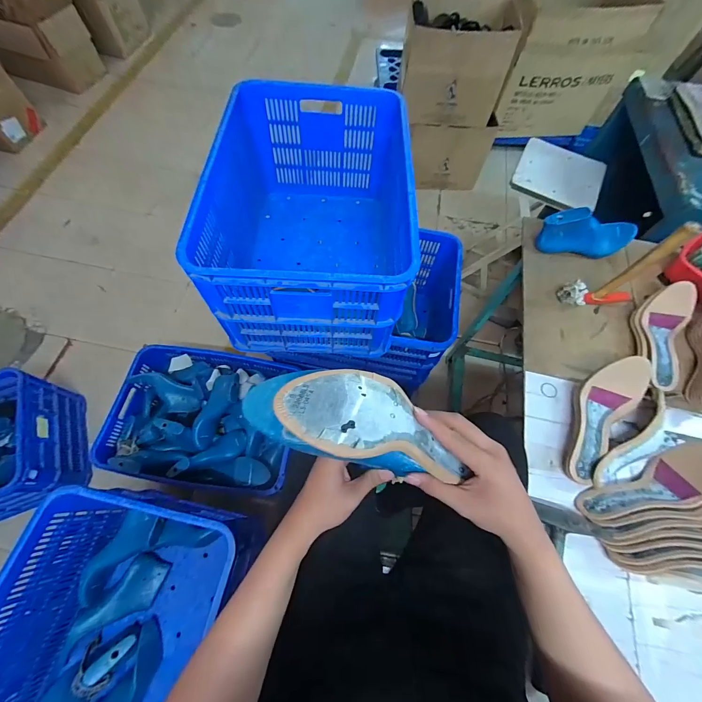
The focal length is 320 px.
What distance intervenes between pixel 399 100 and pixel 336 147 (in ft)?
0.735

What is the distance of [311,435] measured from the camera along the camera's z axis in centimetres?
28.1

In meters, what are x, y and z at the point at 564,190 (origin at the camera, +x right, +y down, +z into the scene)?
(0.770, -0.580, 1.150)

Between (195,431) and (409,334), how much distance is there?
2.627 ft

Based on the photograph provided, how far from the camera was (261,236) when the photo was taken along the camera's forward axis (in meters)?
0.965

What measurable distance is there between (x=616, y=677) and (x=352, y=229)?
103.1 centimetres

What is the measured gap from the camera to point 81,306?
5.184 feet

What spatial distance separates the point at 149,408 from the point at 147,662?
0.696 metres

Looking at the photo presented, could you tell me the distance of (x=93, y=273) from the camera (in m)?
1.608

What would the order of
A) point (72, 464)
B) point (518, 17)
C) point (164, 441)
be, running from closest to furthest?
point (164, 441)
point (72, 464)
point (518, 17)

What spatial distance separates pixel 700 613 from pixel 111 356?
7.204ft

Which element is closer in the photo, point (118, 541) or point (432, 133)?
point (118, 541)

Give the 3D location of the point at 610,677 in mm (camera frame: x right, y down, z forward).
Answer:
(251, 316, 309)

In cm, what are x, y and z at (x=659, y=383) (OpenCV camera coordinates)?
(61.6, 6.4, 63.5)

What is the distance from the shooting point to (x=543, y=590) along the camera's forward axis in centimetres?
32.9

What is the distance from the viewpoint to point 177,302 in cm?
185.3

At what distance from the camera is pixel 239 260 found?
2.712 ft

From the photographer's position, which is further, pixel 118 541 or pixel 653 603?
pixel 118 541

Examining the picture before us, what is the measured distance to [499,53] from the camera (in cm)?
143.7

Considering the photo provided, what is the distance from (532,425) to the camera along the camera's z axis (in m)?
0.602

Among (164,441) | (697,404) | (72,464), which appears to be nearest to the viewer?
(697,404)

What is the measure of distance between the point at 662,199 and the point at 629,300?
0.421 metres
